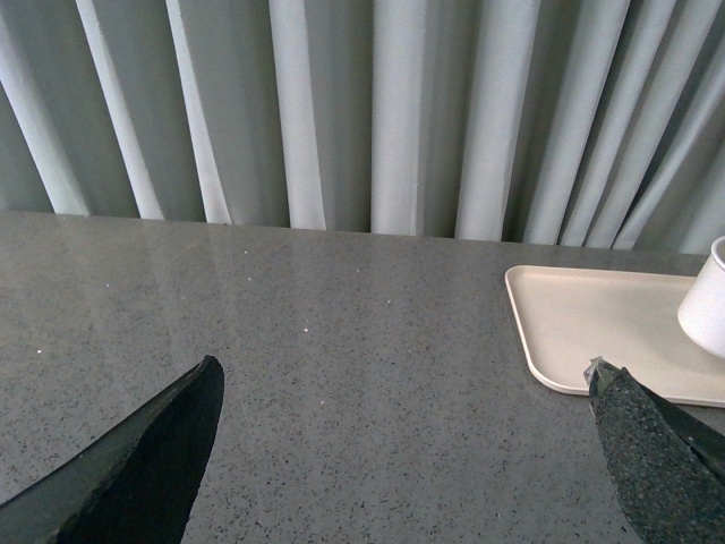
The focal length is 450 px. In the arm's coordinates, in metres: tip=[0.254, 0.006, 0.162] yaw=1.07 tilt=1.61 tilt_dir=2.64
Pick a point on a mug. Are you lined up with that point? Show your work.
Mug: at (708, 299)
Where the gripper would land if it went straight down: below the picture
Gap right in the picture ≈ 0.290 m
Gap up in the picture ≈ 0.245 m
Picture right, in the arm's axes = (cos(yaw), sin(yaw)) = (cos(1.07), sin(1.07)) = (0.480, 0.877)
Picture up, in the arm's axes = (-sin(yaw), cos(yaw)) = (-0.877, 0.480)
Move = gap right * picture right + gap up * picture up = 0.290 * (0.480, 0.877) + 0.245 * (-0.877, 0.480) = (-0.076, 0.372) m
New position = tip + move = (0.254, 0.006) + (-0.076, 0.372) = (0.178, 0.378) m
Distance to move = sqrt((-0.076)^2 + 0.372^2) = 0.380 m
Lined up (within 0.02 m)? 0.380 >= 0.02, so no
